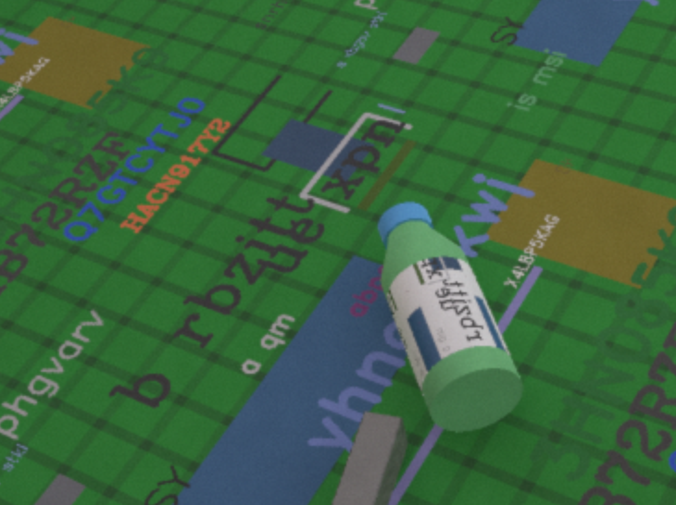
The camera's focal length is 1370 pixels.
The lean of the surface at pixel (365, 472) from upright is 90 deg.
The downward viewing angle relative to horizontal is 47 deg.
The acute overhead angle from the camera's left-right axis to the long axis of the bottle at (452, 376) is 76 deg.
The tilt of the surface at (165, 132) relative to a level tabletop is 0 deg.
